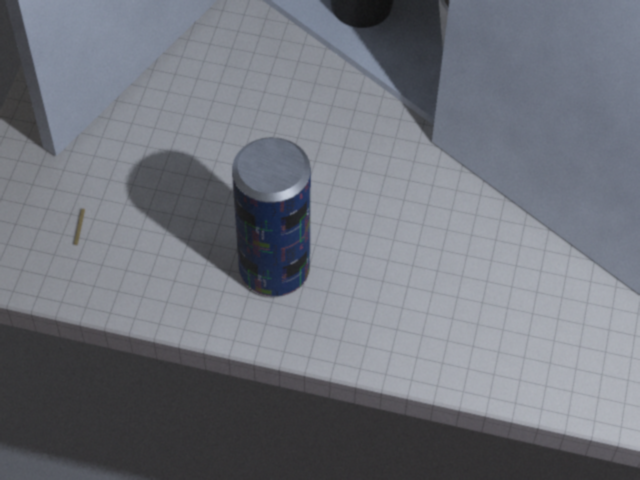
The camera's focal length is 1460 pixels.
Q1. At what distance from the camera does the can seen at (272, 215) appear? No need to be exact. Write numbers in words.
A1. nine hundred seventy-nine millimetres

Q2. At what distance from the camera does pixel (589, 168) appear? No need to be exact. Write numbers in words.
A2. one thousand nineteen millimetres

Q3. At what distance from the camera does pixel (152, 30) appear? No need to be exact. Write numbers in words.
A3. one thousand one hundred sixty-one millimetres

